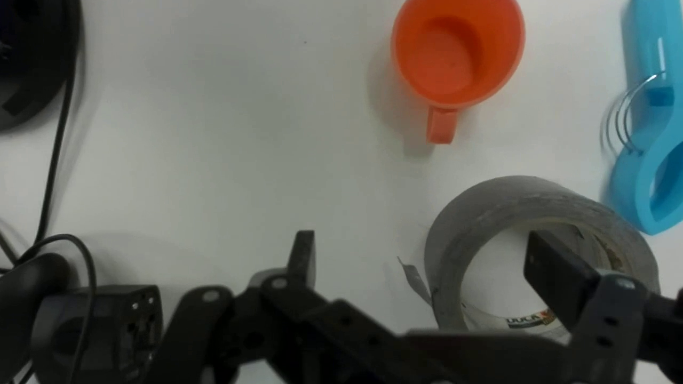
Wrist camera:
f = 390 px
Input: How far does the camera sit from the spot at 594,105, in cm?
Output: 21 cm
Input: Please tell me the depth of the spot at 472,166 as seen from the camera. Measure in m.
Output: 0.22 m
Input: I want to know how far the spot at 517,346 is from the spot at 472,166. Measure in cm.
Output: 14 cm
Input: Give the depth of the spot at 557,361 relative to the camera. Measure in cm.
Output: 8 cm
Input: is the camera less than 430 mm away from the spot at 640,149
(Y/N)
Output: Y
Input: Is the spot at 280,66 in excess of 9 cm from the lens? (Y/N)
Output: Y
